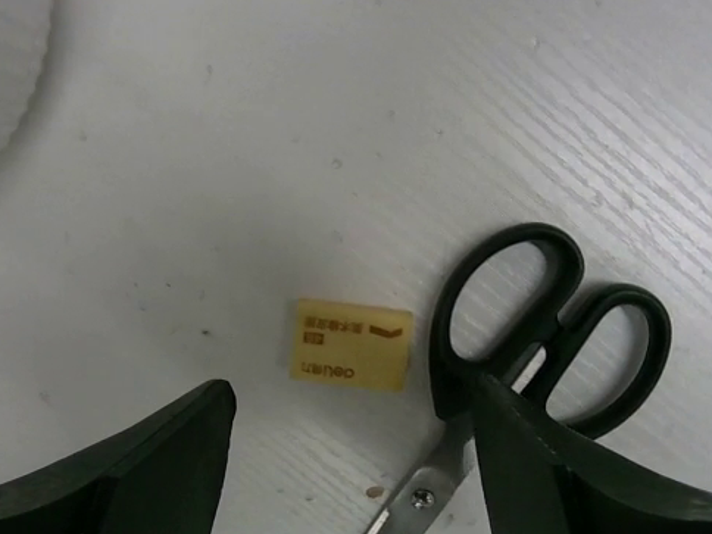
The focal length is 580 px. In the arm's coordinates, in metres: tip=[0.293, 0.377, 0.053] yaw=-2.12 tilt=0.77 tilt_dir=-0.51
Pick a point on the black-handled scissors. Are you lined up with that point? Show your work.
Black-handled scissors: at (430, 486)
Where the gripper would land if lowered straight down: (355, 379)
Error right in the picture ~ 0.021 m
Error up in the picture ~ -0.035 m
Picture right, in the arm's axes = (cos(yaw), sin(yaw)) = (cos(-2.12), sin(-2.12)) = (-0.522, -0.853)
Picture up, in the arm's axes = (-sin(yaw), cos(yaw)) = (0.853, -0.522)
Move = error right * picture right + error up * picture up = 0.021 * (-0.522, -0.853) + (-0.035) * (0.853, -0.522) = (-0.041, 0.000) m
New position = tip + move = (0.293, 0.377) + (-0.041, 0.000) = (0.252, 0.377) m
Distance to move = sqrt((-0.041)**2 + 0.000**2) = 0.041 m
Lined up (within 0.02 m)? 0.041 >= 0.02, so no
